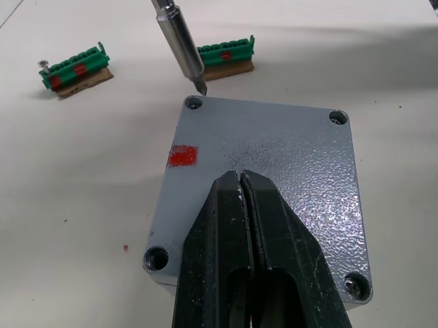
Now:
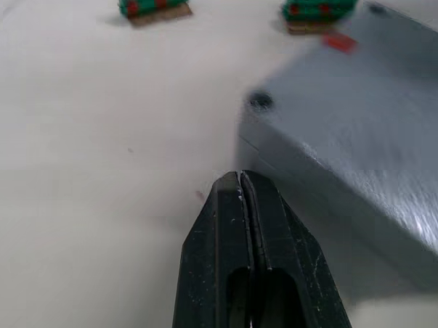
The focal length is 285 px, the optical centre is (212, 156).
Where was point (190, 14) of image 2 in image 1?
[111, 77]
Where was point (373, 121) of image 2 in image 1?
hidden
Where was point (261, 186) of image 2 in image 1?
on the gripper
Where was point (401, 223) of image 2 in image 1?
hidden
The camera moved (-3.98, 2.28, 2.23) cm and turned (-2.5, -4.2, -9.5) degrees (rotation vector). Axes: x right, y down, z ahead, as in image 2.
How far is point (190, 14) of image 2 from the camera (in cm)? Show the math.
In image 1: (111, 77)
Lens distortion: small
With the camera's turn undone = (111, 77) rotated by (2.5, 4.2, 9.5) degrees = (148, 51)
Disparity in x = 148 - 190 = -42 px
Pixels from centre = 148 - 212 = -64 px
Depth = (focal length * move right - pixels from centre * move ahead) / disparity = (285 * (-3.98) - (-64) * 2.23) / (-42) = (-1134.3 - (-142.72)) / (-42) = -991.58 / (-42) = 23.6 cm
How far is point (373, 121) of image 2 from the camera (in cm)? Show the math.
In image 1: hidden, so can't triangulate
Estimated depth ~ 7.8 cm
